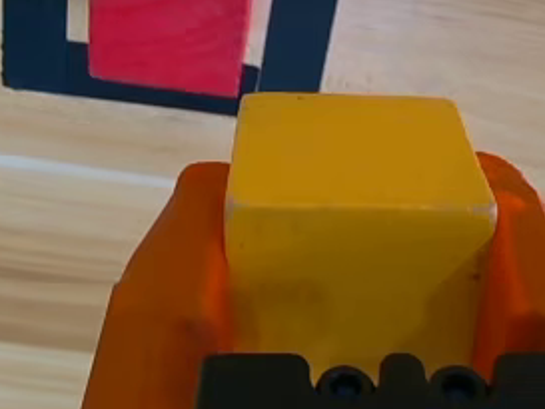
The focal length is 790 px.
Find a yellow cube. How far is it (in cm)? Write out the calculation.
Pixel: (360, 204)
Endpoints: (226, 235), (490, 235)
Span in pixels = 490 - 226 = 264 px
Physical span ≈ 4.0 cm
Depth = focal length · physical span / span in pixels = 790 · 4.0 / 264 = 12.0 cm
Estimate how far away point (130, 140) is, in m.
0.265
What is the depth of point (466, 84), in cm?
25.3
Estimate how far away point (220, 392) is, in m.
0.079
